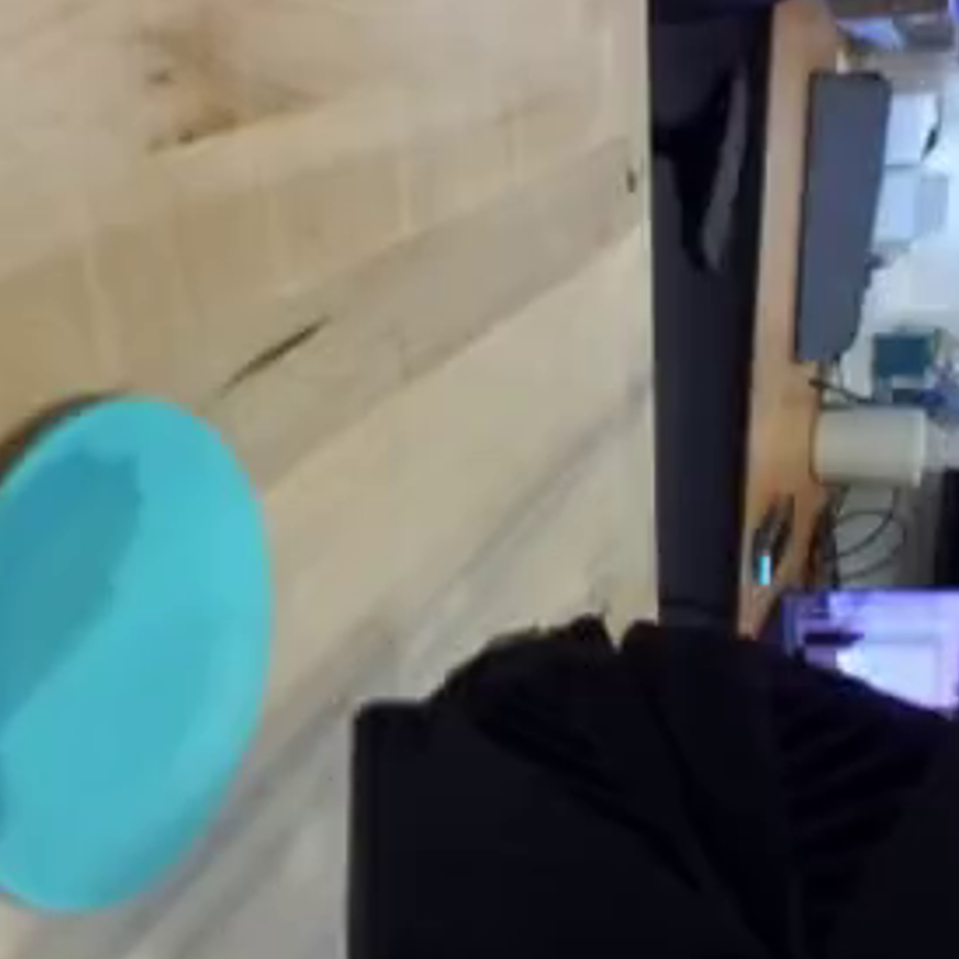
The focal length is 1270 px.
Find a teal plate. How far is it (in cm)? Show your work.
Location: (103, 642)
Opposite edges: (51, 906), (153, 399)
Span in the image = √((153 - 51)² + (906 - 399)²) = 517 px
Physical span ≈ 11.2 cm
Depth = focal length × physical span / span in the image = 1270 × 11.2 / 517 = 27.5 cm
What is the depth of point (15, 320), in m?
0.253
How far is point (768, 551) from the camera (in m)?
1.716
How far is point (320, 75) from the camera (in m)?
0.343
